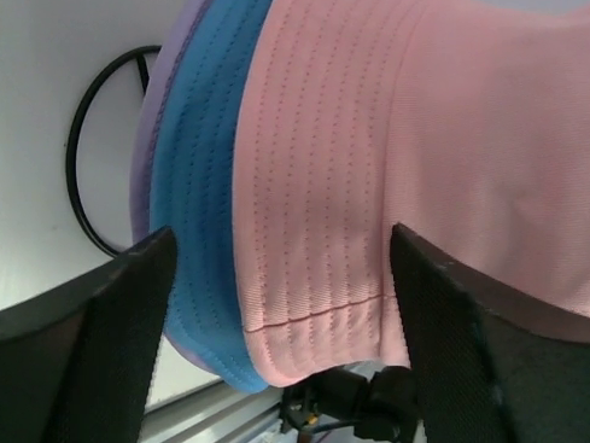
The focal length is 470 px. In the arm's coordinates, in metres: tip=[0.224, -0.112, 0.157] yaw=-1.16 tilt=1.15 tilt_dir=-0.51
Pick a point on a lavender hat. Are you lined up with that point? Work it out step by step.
Lavender hat: pixel (146, 123)
Spot straight below the gripper: (240, 223)
Gap right in the image ~ 0.007 m (measured parallel to the ground, though from here the point appears left of the landing spot)
Gap up in the image ~ 0.029 m
Image right, in the arm's axes = (cos(yaw), sin(yaw)) = (cos(-1.16), sin(-1.16)) = (0.399, -0.917)
Image up, in the arm's axes = (-sin(yaw), cos(yaw)) = (0.917, 0.399)
Move = gap right * image right + gap up * image up = 0.007 * (0.399, -0.917) + 0.029 * (0.917, 0.399) = (0.029, 0.005) m
Goal = tip + move = (0.224, -0.112) + (0.029, 0.005) = (0.253, -0.107) m
Length of the move = sqrt(0.029**2 + 0.005**2) = 0.029 m
Lined up (within 0.02 m)? 0.029 >= 0.02, so no
